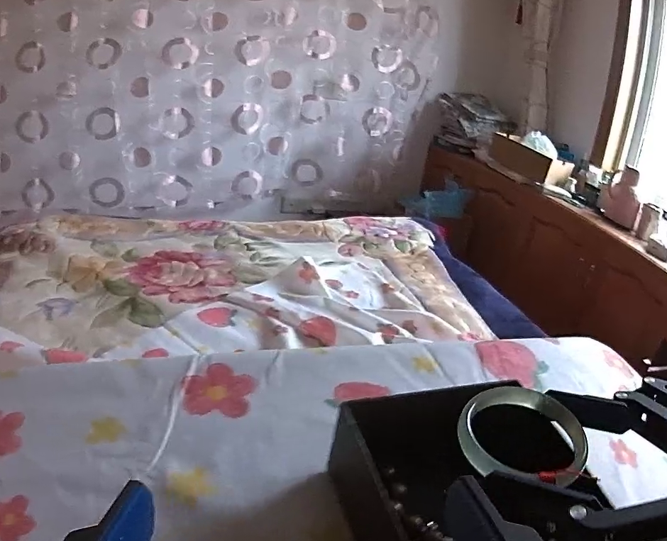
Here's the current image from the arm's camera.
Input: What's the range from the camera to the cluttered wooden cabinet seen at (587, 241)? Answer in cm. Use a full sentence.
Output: The cluttered wooden cabinet seen at (587, 241) lies at roughly 139.1 cm from the camera.
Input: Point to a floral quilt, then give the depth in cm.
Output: (196, 275), 99.9 cm
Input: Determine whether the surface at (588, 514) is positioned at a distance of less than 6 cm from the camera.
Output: No.
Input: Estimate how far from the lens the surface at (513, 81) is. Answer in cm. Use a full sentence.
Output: From the viewpoint of this photo, the surface at (513, 81) is 203.6 cm away.
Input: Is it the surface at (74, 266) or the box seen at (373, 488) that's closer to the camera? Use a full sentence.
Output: Comparing the surface at (74, 266) and the box seen at (373, 488), the smaller distance from the camera belongs to the box seen at (373, 488).
